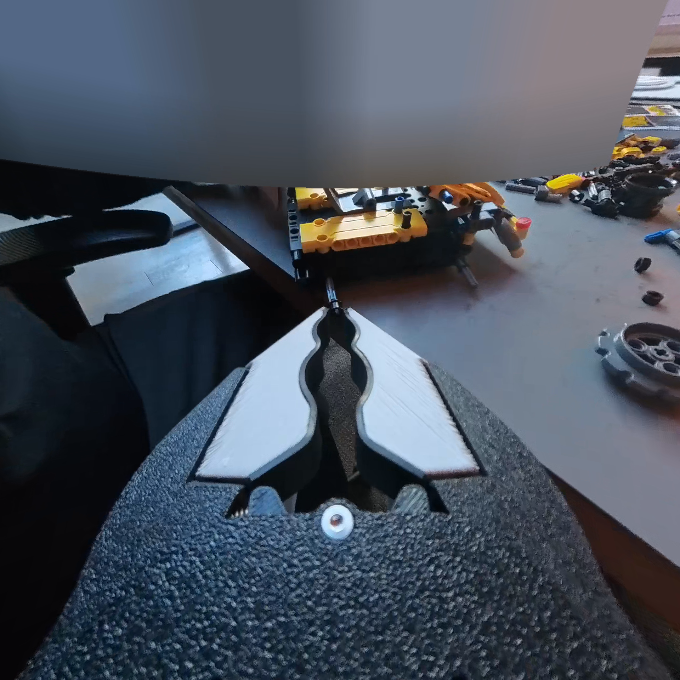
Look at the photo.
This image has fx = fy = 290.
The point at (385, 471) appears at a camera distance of 7.0 cm.
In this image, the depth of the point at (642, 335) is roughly 12.4 cm.
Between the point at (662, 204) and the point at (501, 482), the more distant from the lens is the point at (662, 204).
